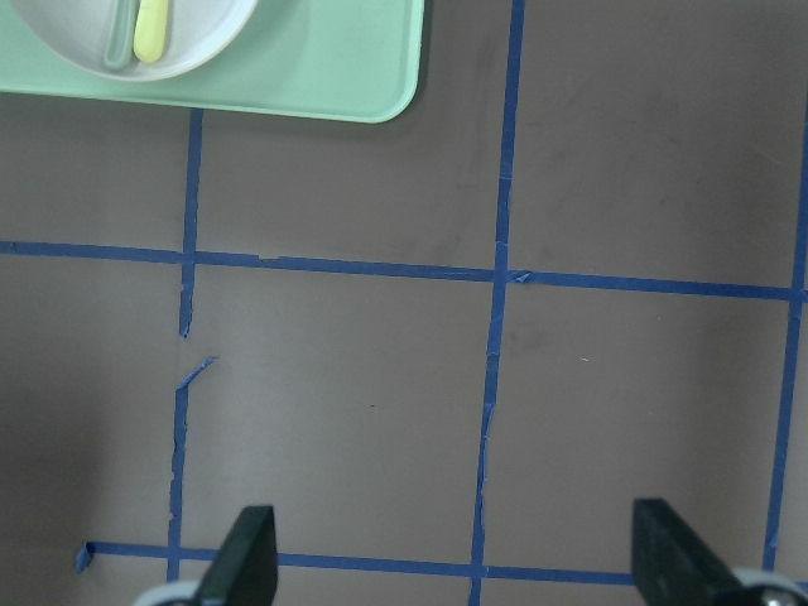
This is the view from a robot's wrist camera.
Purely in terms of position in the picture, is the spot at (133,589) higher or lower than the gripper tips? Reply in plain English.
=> In the picture, the spot at (133,589) appears lower than the gripper tips.
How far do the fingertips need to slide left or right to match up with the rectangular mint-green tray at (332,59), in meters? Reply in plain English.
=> The horizontal offset in the image from the tool tip to the rectangular mint-green tray is 0.071 m left.
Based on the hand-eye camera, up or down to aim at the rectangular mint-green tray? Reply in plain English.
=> The gripper, to aim squarely at the rectangular mint-green tray, must move in the image up.
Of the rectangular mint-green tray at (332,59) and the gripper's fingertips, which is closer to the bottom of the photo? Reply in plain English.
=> The gripper's fingertips are closer to the bottom edge than the rectangular mint-green tray at (332,59).
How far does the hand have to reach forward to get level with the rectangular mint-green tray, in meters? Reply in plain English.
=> Ignoring sideways offset, the rectangular mint-green tray is ahead of the fingertips along the gripper's pointing direction by 0.311 m.
